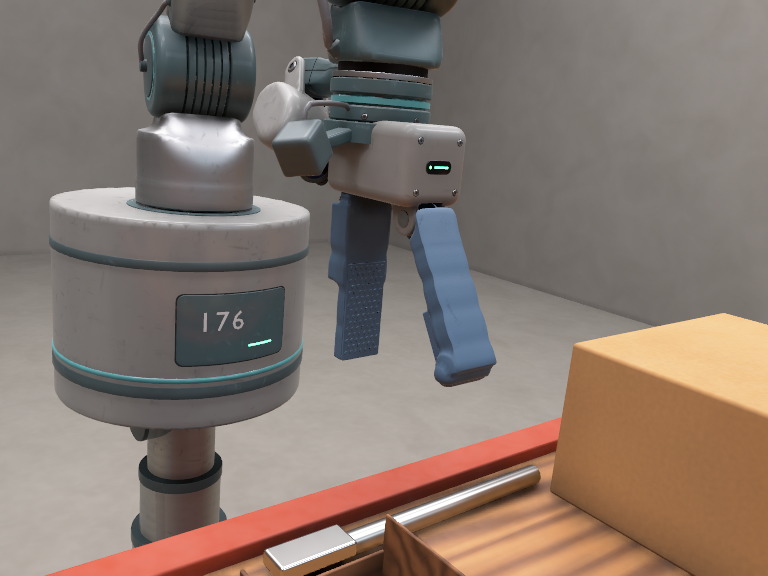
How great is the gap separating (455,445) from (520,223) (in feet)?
10.655

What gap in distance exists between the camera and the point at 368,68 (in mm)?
392

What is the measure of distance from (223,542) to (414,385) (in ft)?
8.848

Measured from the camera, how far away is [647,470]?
59.2cm

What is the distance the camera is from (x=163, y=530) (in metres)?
0.984

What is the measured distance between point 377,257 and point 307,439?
7.263 feet

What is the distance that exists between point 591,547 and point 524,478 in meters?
0.098

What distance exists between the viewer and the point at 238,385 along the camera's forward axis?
0.850m

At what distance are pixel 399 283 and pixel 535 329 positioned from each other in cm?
129.6

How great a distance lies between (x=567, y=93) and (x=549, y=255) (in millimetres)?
1240

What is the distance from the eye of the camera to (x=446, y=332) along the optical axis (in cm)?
37.0

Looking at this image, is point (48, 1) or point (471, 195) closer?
point (48, 1)

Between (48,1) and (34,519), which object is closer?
(34,519)

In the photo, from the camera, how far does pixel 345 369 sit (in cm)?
332.7

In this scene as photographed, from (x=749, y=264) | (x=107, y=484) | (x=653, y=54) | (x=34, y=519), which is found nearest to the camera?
(x=34, y=519)

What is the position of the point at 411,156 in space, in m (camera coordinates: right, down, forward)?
(0.015, -0.073, 0.373)

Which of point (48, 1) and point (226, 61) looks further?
point (48, 1)

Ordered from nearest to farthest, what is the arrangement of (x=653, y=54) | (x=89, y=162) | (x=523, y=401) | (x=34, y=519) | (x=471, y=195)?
(x=34, y=519)
(x=523, y=401)
(x=653, y=54)
(x=89, y=162)
(x=471, y=195)

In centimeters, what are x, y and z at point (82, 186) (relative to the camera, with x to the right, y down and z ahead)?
(-233.4, -78.6, 521.0)

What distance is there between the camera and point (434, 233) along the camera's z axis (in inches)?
15.20

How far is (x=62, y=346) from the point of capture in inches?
33.48

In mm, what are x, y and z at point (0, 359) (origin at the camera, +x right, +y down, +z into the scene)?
(-1744, 325, 3061)

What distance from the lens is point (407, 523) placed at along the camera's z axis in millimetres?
580
